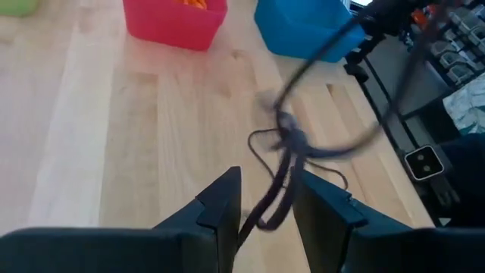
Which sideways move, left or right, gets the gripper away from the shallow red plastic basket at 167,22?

Right

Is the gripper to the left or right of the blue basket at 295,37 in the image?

Left

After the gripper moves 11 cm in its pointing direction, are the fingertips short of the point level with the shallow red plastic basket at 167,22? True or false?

True

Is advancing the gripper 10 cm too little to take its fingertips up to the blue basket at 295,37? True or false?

True

